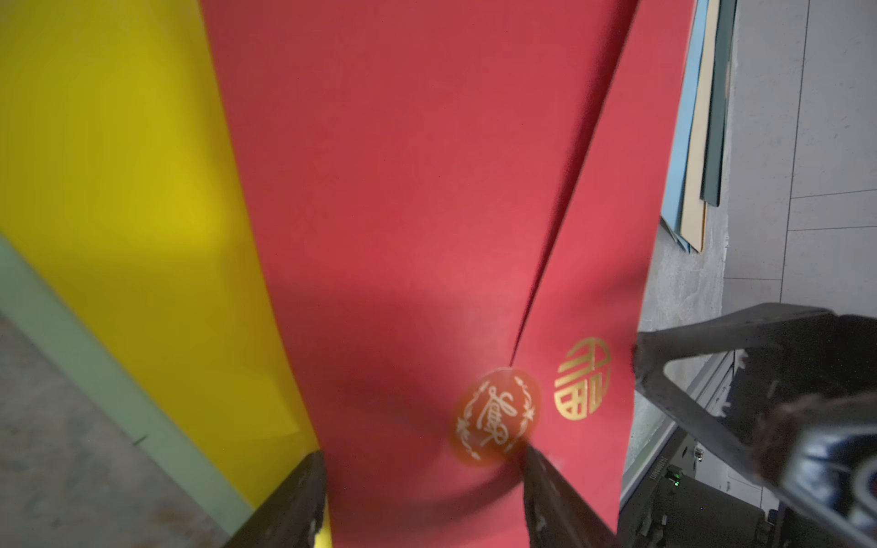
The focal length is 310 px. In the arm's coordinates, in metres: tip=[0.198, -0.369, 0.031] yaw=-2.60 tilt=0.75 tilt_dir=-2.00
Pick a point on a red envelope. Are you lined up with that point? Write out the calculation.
Red envelope: pixel (412, 117)
Going straight down, the gripper lands at: (418, 450)
Gap right in the picture ~ -0.011 m
Gap up in the picture ~ 0.090 m
Picture right, in the arm's axes = (cos(yaw), sin(yaw)) = (cos(-2.60), sin(-2.60)) = (-0.857, -0.516)
Picture up, in the arm's axes = (-sin(yaw), cos(yaw)) = (0.516, -0.857)
Move = gap right * picture right + gap up * picture up = -0.011 * (-0.857, -0.516) + 0.090 * (0.516, -0.857) = (0.056, -0.071) m
New position = tip + move = (0.198, -0.369) + (0.056, -0.071) = (0.254, -0.440) m
Distance to move = sqrt(0.056**2 + (-0.071)**2) = 0.090 m
Lined up (within 0.02 m)? 0.090 >= 0.02, so no
